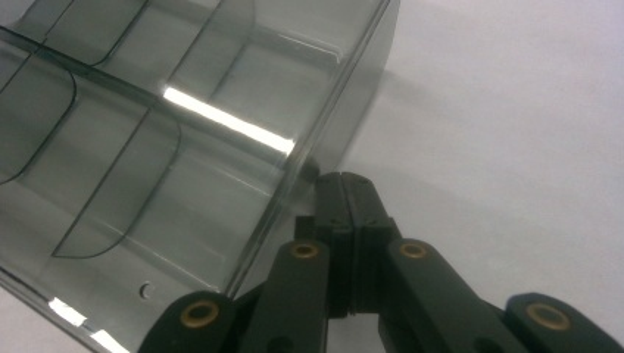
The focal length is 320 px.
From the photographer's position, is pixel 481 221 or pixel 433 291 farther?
pixel 481 221

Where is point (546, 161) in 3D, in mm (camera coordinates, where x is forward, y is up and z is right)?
(116, 6, 86)

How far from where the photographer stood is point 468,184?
11.6 cm

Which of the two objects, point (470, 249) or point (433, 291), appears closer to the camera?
point (433, 291)

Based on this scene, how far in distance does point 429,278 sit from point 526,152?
86 millimetres

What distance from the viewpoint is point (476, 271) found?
0.108 metres

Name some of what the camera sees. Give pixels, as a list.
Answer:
- tray (169, 133)

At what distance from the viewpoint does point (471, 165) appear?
0.118 meters

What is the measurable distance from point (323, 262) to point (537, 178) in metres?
0.095

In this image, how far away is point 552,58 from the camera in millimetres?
127

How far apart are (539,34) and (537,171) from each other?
2.35 inches

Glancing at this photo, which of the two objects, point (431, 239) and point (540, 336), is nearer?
point (540, 336)

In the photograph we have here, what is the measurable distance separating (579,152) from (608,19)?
0.199 feet

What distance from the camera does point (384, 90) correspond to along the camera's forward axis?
0.429 feet

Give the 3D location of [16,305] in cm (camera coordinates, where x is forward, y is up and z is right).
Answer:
(10.5, -4.2, -9.7)

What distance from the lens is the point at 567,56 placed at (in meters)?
0.126

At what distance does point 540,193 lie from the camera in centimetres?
11.3

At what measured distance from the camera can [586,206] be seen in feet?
0.360
